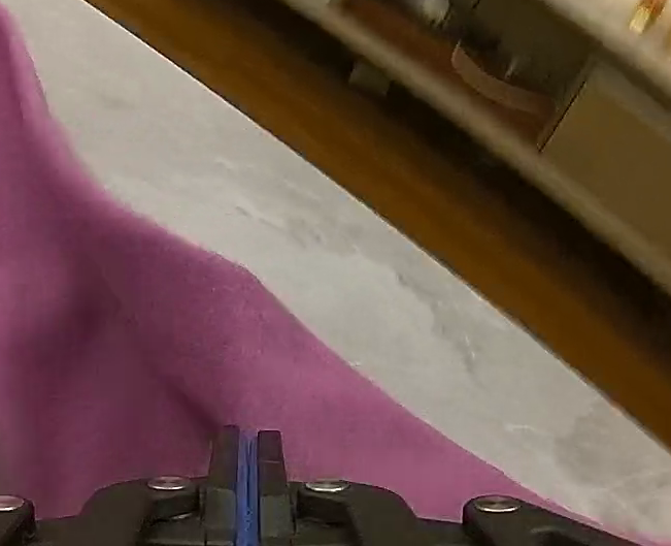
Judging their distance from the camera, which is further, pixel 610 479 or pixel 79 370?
pixel 610 479

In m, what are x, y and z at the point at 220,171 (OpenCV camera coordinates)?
(-0.066, -0.058, 0.436)

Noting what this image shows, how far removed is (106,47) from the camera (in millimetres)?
486

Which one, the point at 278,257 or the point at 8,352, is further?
the point at 278,257

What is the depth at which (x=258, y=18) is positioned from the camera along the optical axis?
1757 mm

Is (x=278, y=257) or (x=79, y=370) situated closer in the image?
(x=79, y=370)

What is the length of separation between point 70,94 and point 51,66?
3.3 cm

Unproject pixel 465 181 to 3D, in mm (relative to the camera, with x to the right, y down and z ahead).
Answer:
(271, -190, 1586)

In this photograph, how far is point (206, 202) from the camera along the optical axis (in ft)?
1.34

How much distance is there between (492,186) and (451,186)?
0.12 metres

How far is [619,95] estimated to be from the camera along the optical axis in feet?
4.22

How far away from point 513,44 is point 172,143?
128.6cm

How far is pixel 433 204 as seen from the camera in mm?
1459

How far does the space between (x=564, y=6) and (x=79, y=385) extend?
127.2cm

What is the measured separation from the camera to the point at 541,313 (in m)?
1.35

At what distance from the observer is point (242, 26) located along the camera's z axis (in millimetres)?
1703

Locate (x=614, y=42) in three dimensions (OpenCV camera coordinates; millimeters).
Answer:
(509, -411, 1291)

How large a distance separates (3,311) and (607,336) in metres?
1.27

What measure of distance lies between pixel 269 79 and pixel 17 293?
4.343 feet

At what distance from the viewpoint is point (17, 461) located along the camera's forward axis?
25.4cm

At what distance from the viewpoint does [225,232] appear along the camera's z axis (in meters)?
0.40
